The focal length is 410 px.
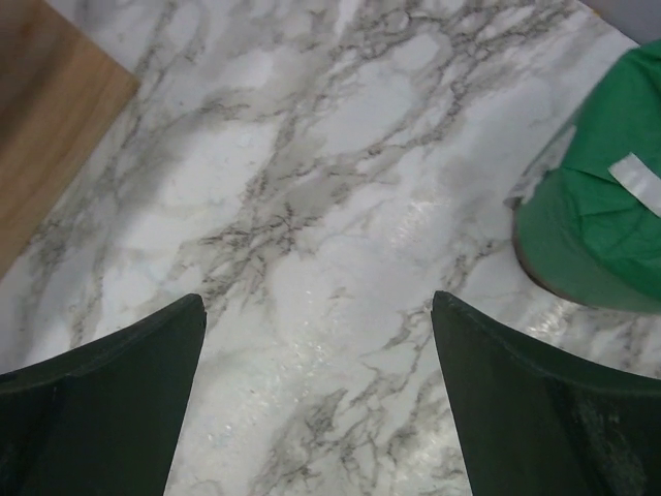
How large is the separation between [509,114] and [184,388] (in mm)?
253

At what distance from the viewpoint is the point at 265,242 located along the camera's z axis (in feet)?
0.99

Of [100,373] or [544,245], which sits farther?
[544,245]

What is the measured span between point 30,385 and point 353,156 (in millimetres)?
246

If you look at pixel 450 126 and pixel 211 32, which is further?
pixel 211 32

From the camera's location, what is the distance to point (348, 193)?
0.29 m

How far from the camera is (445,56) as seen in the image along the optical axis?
278 millimetres

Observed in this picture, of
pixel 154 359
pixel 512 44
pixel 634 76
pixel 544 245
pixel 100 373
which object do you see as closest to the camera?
pixel 100 373

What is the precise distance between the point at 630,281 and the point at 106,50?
1.313 feet

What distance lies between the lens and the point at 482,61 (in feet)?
0.89

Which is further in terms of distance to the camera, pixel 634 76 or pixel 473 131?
pixel 473 131

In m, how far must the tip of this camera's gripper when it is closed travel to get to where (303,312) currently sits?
0.15

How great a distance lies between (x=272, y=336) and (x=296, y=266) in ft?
0.18

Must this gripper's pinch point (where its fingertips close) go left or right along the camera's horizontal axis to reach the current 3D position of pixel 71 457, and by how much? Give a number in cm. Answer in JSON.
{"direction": "left", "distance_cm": 4.4}

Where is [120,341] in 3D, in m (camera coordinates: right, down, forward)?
(-0.053, 0.023, 0.099)

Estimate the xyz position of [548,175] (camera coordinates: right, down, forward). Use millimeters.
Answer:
(94, -33, 175)

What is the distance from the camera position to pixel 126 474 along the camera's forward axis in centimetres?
9.5

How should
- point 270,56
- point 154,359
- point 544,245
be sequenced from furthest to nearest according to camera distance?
point 270,56
point 544,245
point 154,359

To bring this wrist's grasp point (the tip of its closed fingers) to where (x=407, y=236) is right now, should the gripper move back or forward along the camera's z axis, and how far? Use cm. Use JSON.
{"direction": "forward", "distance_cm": 12.9}

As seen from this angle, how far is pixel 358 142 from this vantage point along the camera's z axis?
0.947 feet

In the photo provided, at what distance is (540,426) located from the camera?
72mm

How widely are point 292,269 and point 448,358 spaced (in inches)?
7.05

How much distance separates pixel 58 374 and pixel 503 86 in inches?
11.29

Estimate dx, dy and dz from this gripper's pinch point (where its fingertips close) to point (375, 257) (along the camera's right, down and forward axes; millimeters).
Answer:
(35, -14, 134)

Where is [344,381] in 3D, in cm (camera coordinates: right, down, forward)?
(0.8, 9.2, 28.3)

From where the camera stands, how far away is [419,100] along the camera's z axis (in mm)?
280

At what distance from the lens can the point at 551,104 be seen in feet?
0.86
